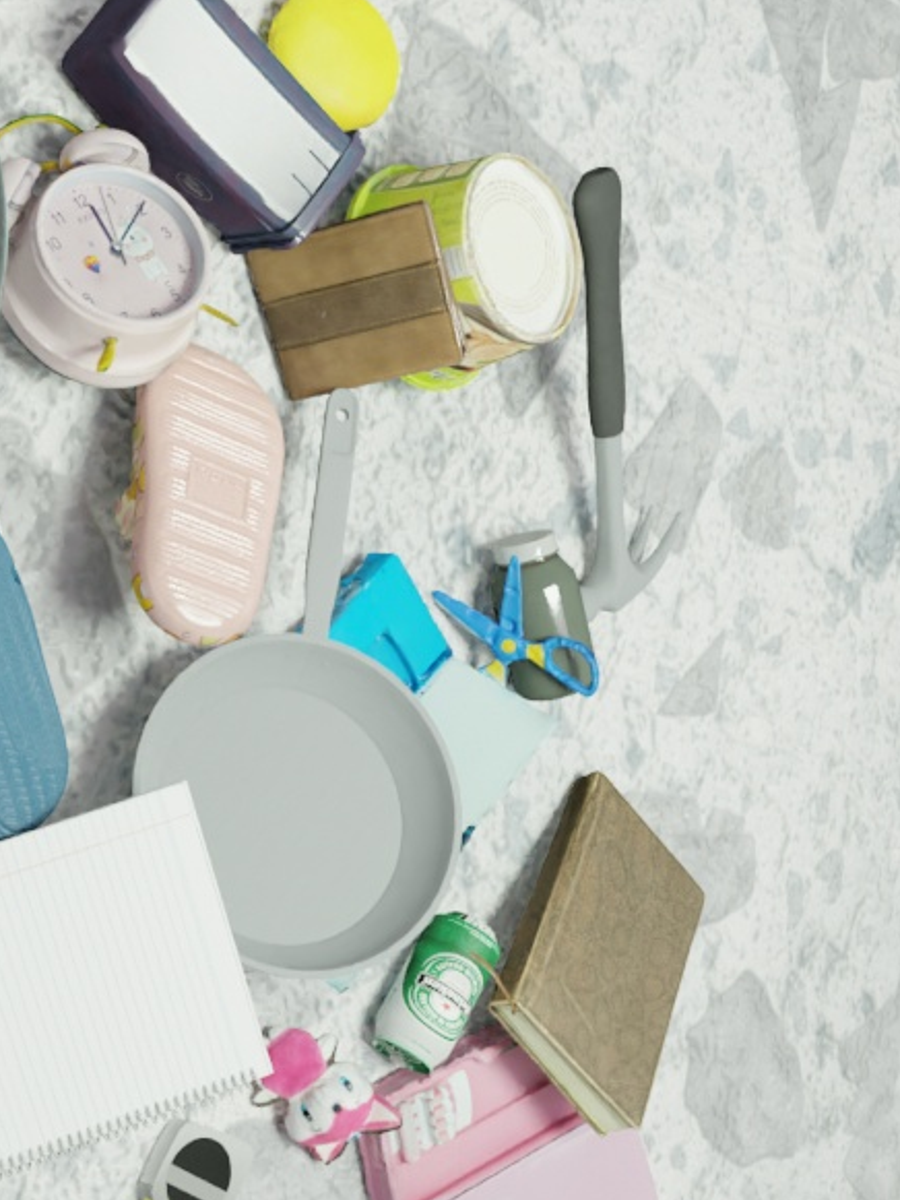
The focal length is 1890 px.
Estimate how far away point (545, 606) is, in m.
1.250
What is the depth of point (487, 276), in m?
1.143
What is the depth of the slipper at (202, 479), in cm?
108.3
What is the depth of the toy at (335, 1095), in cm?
117.1
